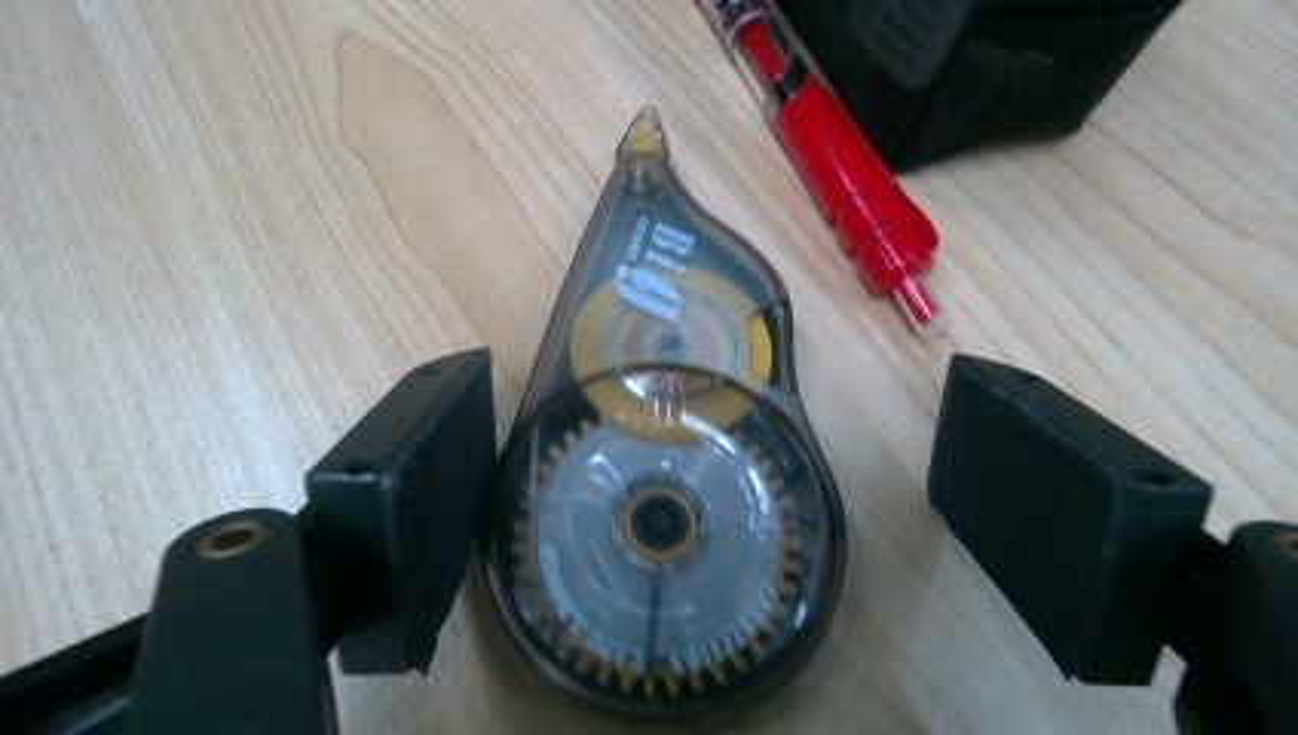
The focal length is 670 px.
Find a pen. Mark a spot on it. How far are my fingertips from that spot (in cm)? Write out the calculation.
Where the fingertips would meet: pixel (700, 405), depth ≈ 11.2 cm
Pen: pixel (880, 225), depth ≈ 11.9 cm
Ahead = object depth - fingertip depth = 11.9 - 11.2 = 0.7 cm
Right of the fingertips ≈ 3.3 cm
Down from the fingertips ≈ -3.2 cm
Distance = sqrt(ahead^2 + right^2 + down^2) = sqrt(0.7^2 + 3.3^2 + (-3.2)^2) = 4.6 cm
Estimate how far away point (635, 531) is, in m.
0.08
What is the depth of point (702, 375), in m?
0.08
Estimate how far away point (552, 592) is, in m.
0.08
